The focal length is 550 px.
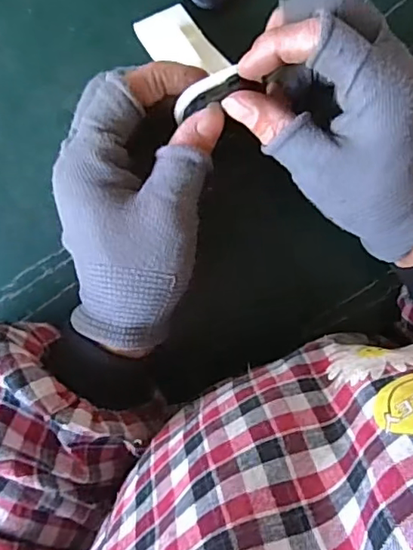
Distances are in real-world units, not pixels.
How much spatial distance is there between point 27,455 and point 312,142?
0.655ft

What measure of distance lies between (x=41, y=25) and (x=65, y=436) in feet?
0.723

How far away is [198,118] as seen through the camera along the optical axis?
257 millimetres

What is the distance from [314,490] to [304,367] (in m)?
0.066

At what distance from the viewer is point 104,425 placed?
0.858 feet

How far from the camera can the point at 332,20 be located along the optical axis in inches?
8.72

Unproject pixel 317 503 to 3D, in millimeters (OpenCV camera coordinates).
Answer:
(39, 79, 189)

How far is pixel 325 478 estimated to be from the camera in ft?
0.646

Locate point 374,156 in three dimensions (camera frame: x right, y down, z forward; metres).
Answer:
(0.078, -0.055, 0.246)

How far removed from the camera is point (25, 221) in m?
0.326

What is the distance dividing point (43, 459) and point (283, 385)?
0.402ft

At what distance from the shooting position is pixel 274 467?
7.90 inches

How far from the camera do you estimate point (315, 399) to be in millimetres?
229

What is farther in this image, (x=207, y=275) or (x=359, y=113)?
(x=207, y=275)

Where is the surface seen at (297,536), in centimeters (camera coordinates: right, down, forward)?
(3.0, 8.5, 17.8)

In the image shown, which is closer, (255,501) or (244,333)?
(255,501)

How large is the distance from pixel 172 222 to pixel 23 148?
0.120m

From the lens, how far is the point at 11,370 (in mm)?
257

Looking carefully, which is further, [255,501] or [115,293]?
[115,293]

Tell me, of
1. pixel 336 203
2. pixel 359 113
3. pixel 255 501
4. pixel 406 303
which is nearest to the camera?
pixel 255 501

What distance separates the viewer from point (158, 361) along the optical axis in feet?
1.847

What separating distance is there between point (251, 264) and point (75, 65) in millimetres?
320

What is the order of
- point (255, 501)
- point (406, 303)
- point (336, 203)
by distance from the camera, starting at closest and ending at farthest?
point (255, 501) → point (336, 203) → point (406, 303)
